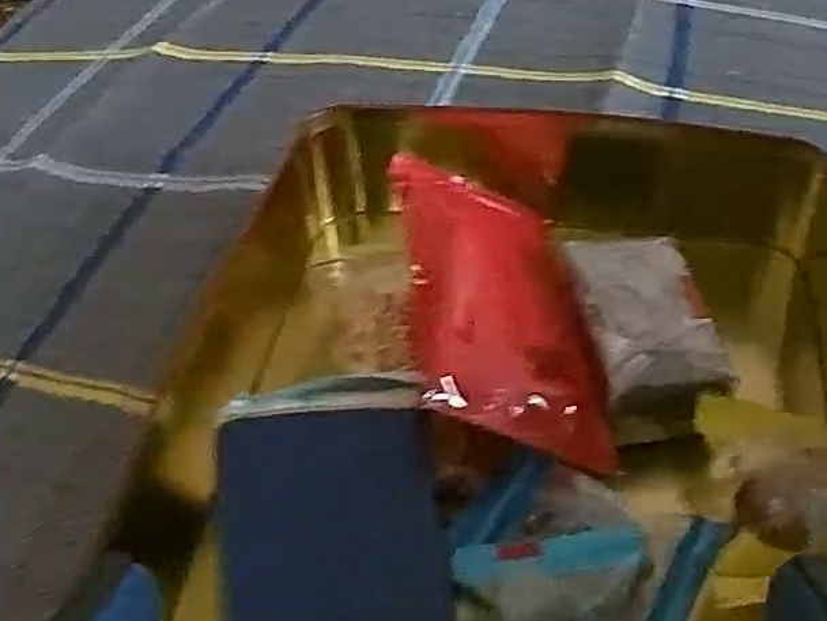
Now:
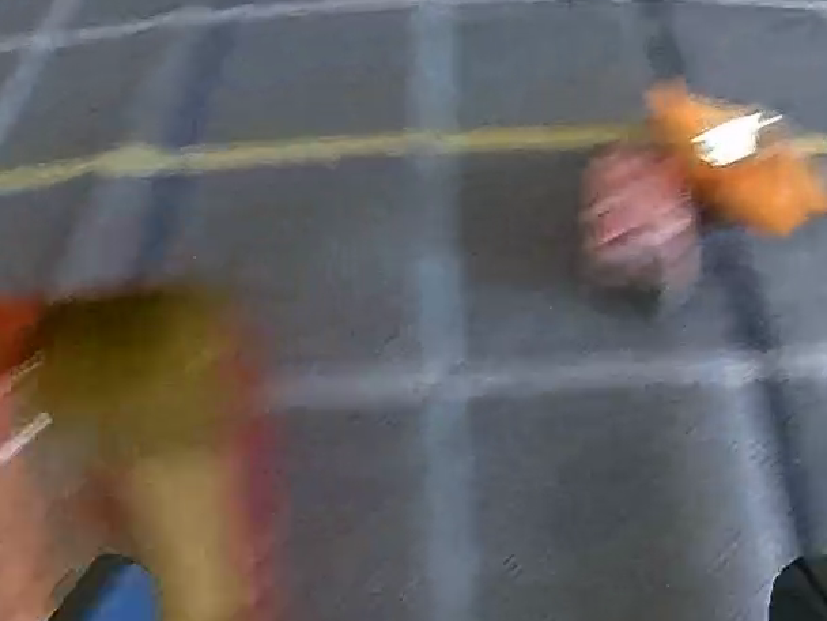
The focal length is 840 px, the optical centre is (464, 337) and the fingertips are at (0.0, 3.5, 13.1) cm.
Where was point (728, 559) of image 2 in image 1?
out of view
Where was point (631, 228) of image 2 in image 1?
out of view
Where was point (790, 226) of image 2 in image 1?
out of view
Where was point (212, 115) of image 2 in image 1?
[689, 69]
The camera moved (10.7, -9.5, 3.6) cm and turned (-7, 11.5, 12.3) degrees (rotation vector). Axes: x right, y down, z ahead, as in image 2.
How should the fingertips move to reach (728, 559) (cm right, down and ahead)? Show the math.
In image 1: out of view, so can't triangulate
Estimated depth ≈ 22.2 cm
Right of the camera ≈ 7.4 cm
Down from the camera ≈ 6.2 cm
From the fingertips = (right, down, depth) − fingertips = (7.4, 6.2, 22.2) − (0.0, 3.5, 13.1) = (7.4, 2.7, 9.1) cm
Between the fingers? no
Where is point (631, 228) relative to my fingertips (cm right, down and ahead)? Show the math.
In image 1: out of view, so can't triangulate
Estimated depth ≈ 26.5 cm
Right of the camera = (x − centre x) × depth / focal length = (631 − 464) × 26.5 / 840 = 5.3 cm
Down from the camera = (y − centre y) × depth / focal length = (228 − 337) × 26.5 / 840 = -3.4 cm
From the fingertips = (right, down, depth) − fingertips = (5.3, -3.4, 26.5) − (0.0, 3.5, 13.1) = (5.3, -6.9, 13.4) cm
Between the fingers? no
